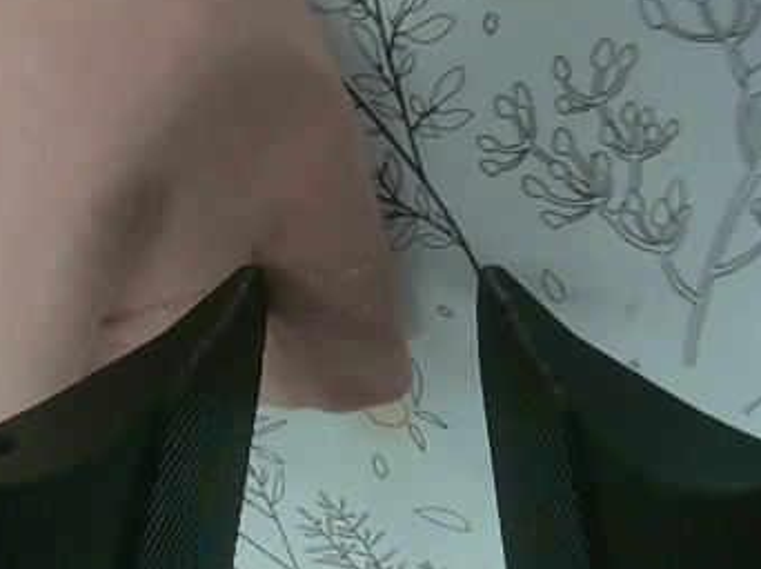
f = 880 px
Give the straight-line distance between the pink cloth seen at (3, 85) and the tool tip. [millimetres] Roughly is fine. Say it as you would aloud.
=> seventy millimetres
